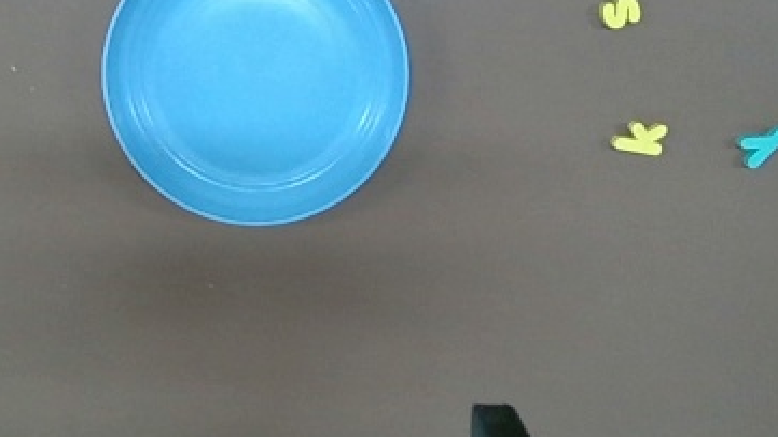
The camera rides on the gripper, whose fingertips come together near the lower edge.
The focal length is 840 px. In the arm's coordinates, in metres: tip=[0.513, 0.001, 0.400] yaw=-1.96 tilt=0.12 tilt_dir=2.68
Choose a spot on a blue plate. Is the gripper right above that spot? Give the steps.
Blue plate: pixel (257, 50)
Going straight down, the gripper lands at: (269, 77)
Offset right in the picture ≈ -0.007 m
Offset up in the picture ≈ 0.018 m
Picture right, in the arm's axes = (cos(yaw), sin(yaw)) = (cos(-1.96), sin(-1.96)) = (-0.379, -0.925)
Picture up, in the arm's axes = (-sin(yaw), cos(yaw)) = (0.925, -0.379)
Move = offset right × picture right + offset up × picture up = -0.007 × (-0.379, -0.925) + 0.018 × (0.925, -0.379) = (0.019, 0.000) m
New position = tip + move = (0.513, 0.001) + (0.019, 0.000) = (0.532, 0.001) m
Length of the move = √(0.019² + 0.000²) = 0.019 m
Lined up (within 0.02 m)? 0.019 < 0.02, so yes
